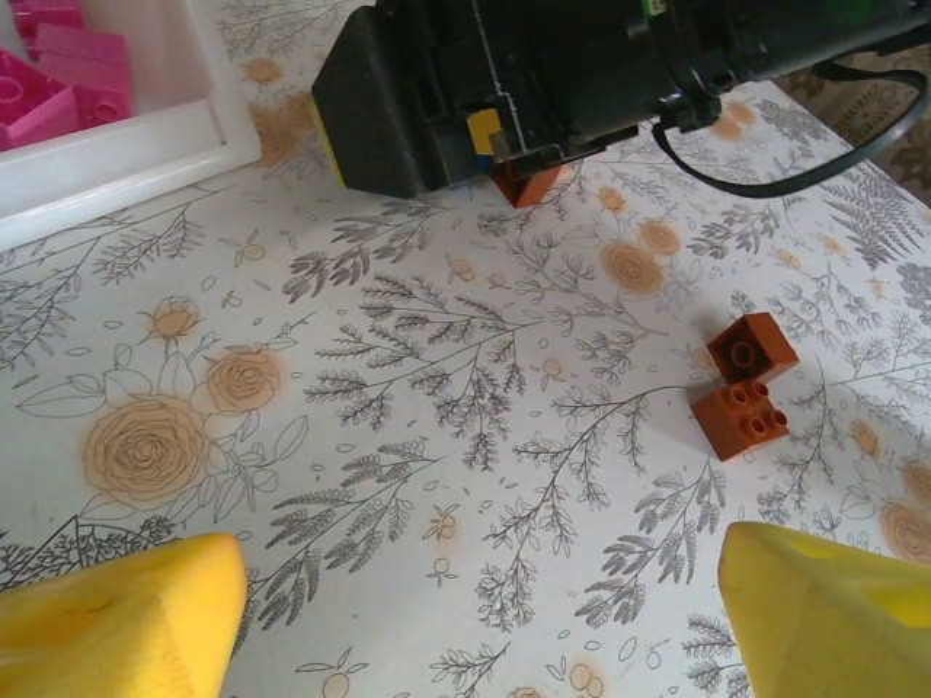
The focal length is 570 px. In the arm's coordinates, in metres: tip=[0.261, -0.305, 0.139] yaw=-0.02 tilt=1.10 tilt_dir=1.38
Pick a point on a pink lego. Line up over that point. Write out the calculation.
Pink lego: pixel (37, 105)
Spot straight below the gripper: (368, 653)
Offset right in the picture ≈ -0.147 m
Offset up in the picture ≈ 0.170 m
Picture right, in the arm's axes = (cos(yaw), sin(yaw)) = (cos(-0.02), sin(-0.02)) = (1.000, -0.020)
Picture up, in the arm's axes = (-sin(yaw), cos(yaw)) = (0.020, 1.000)
Move = offset right × picture right + offset up × picture up = -0.147 × (1.000, -0.020) + 0.170 × (0.020, 1.000) = (-0.144, 0.173) m
Goal = tip + move = (0.261, -0.305) + (-0.144, 0.173) = (0.117, -0.132) m
Length of the move = √((-0.144)² + 0.173²) = 0.225 m
Lined up already (within 0.02 m)? 0.225 ≥ 0.02, so no
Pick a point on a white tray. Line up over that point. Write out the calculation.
White tray: pixel (192, 131)
Spot straight below the gripper: (368, 653)
Offset right in the picture ≈ -0.097 m
Offset up in the picture ≈ 0.180 m
Picture right, in the arm's axes = (cos(yaw), sin(yaw)) = (cos(-0.02), sin(-0.02)) = (1.000, -0.020)
Picture up, in the arm's axes = (-sin(yaw), cos(yaw)) = (0.020, 1.000)
Move = offset right × picture right + offset up × picture up = -0.097 × (1.000, -0.020) + 0.180 × (0.020, 1.000) = (-0.093, 0.182) m
Goal = tip + move = (0.261, -0.305) + (-0.093, 0.182) = (0.168, -0.123) m
Length of the move = √((-0.093)² + 0.182²) = 0.204 m
Lined up already (within 0.02 m)? 0.204 ≥ 0.02, so no
